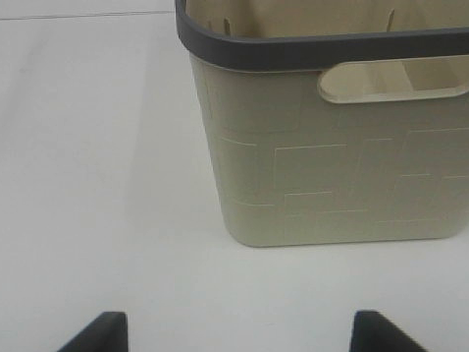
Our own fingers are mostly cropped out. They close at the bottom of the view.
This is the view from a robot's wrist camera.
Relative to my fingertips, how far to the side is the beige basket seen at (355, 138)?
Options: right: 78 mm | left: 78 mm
right: 78 mm
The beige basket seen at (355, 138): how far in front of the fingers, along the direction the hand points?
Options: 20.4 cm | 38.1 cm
20.4 cm
